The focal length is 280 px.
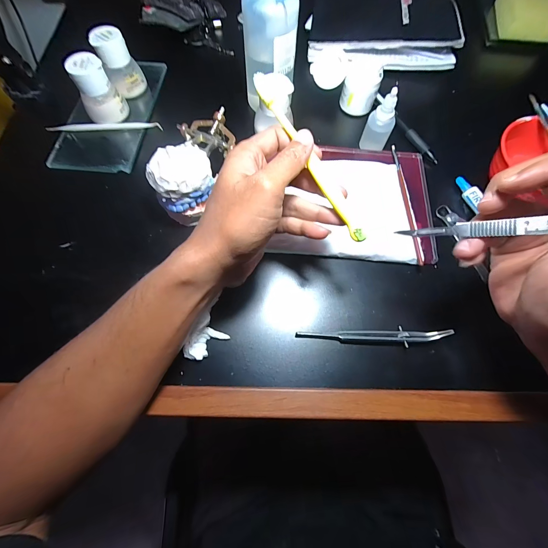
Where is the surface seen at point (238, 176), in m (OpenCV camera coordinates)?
(-0.025, -0.068, 0.194)

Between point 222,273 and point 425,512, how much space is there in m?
0.48

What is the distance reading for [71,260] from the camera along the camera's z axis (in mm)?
294

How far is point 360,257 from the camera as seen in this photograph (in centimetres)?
29.8

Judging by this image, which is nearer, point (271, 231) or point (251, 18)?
point (271, 231)

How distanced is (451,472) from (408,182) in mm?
1056

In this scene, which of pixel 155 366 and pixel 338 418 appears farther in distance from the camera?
pixel 338 418

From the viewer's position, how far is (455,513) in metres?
0.88

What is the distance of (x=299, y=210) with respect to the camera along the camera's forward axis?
0.770ft

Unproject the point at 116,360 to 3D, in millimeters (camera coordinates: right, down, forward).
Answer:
(-109, 59, 190)

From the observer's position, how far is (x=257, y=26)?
283 mm

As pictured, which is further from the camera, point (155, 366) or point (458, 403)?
point (458, 403)

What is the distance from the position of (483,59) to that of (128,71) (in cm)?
55.5

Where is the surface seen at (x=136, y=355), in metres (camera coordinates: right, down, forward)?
(-0.098, 0.057, 0.196)

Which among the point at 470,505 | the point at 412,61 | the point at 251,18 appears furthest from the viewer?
the point at 470,505

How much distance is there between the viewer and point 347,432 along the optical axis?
1.541 feet

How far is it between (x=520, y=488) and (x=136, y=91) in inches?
53.21

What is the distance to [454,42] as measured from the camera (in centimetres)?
37.5

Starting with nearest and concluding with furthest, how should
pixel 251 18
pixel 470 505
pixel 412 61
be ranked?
pixel 251 18 → pixel 412 61 → pixel 470 505

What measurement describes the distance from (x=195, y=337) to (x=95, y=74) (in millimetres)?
315

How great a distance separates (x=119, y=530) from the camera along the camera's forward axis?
72.2 centimetres

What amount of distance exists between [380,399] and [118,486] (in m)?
0.82

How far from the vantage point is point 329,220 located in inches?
8.89
